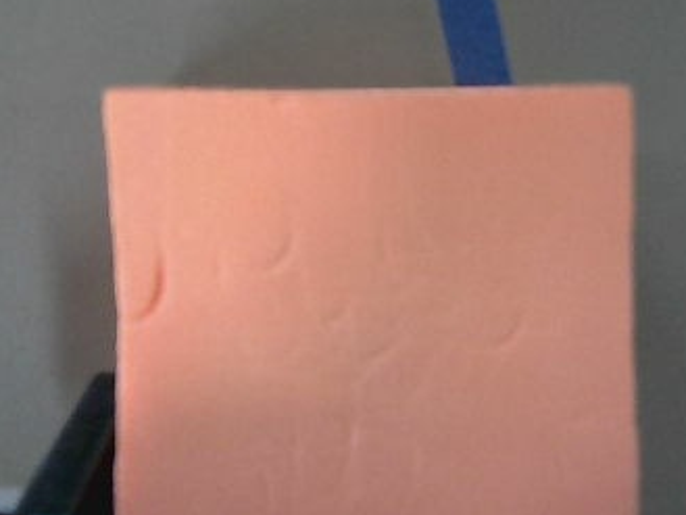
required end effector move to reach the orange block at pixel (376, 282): 0.9 cm left, then 3.5 cm up, then 4.5 cm back.
